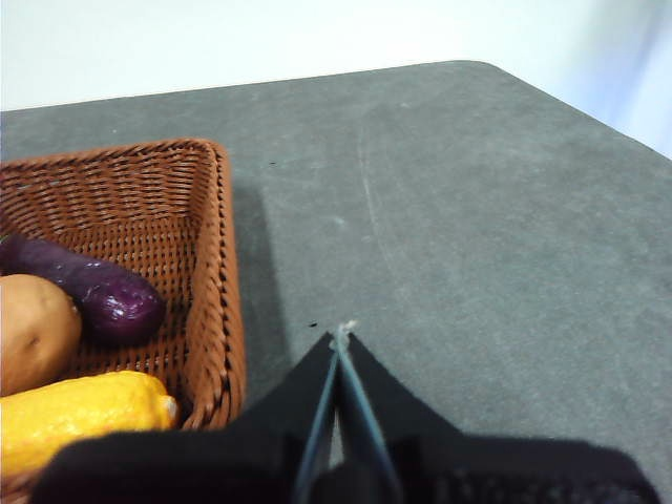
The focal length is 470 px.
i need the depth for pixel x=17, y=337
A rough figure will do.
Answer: 21 cm.
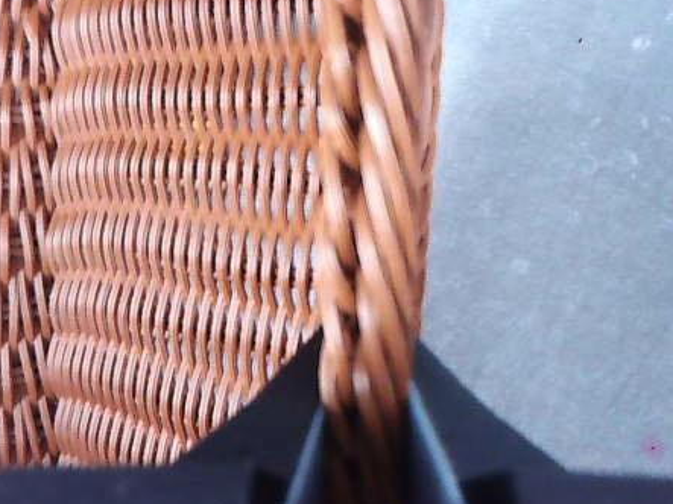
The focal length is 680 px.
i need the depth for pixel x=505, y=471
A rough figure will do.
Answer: 8 cm.
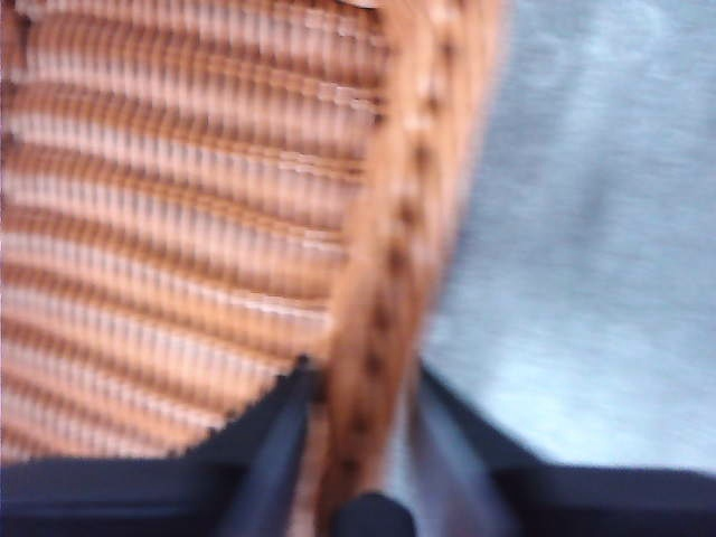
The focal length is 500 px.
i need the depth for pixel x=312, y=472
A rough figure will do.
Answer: 11 cm.
